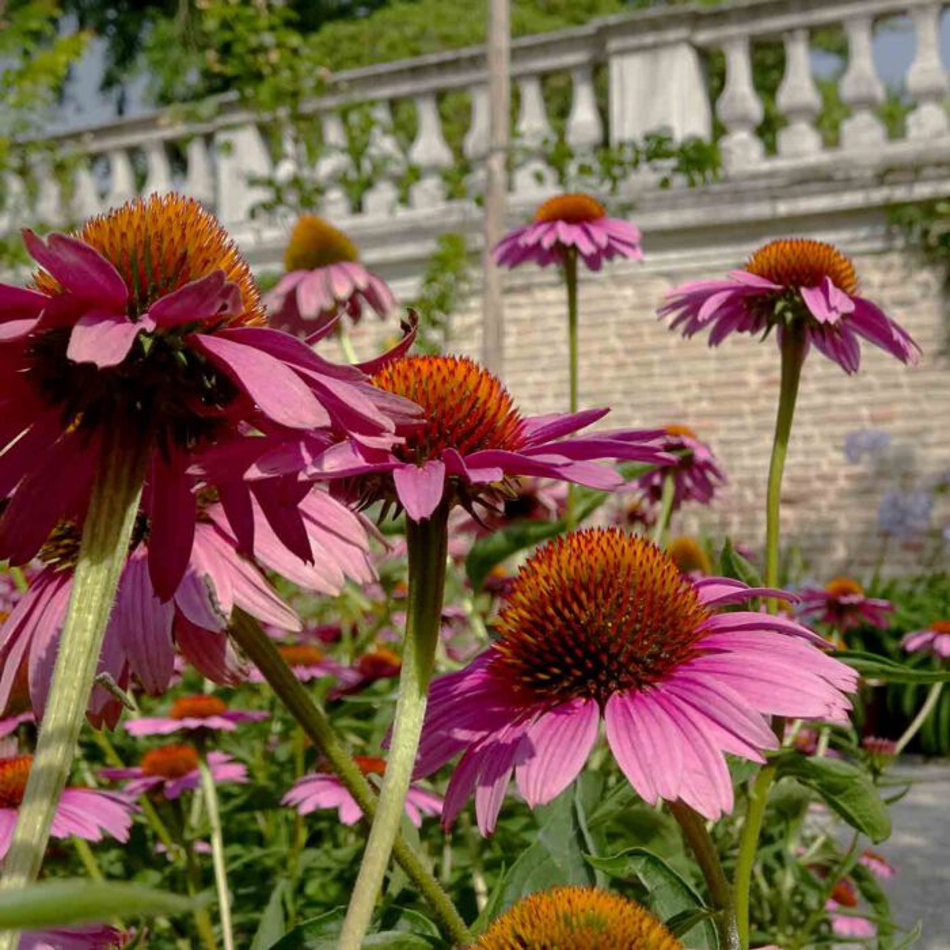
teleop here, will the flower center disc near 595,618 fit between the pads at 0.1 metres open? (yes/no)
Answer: yes
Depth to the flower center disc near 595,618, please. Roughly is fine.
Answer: Roughly 0.40 metres.
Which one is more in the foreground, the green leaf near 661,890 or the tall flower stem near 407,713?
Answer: The closer one is the tall flower stem.
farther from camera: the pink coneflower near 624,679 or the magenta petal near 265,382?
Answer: The pink coneflower, by depth.
